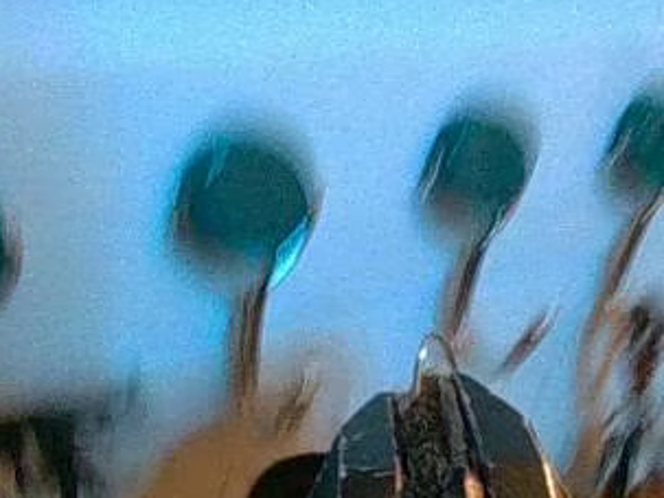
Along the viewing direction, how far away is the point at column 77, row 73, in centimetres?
10.4 cm
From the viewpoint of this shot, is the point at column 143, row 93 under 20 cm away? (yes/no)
yes
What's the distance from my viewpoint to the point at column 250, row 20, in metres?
0.114 m
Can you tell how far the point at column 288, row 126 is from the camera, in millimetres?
121 mm
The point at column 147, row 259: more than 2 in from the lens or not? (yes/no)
yes
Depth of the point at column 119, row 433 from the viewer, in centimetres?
11.4 cm
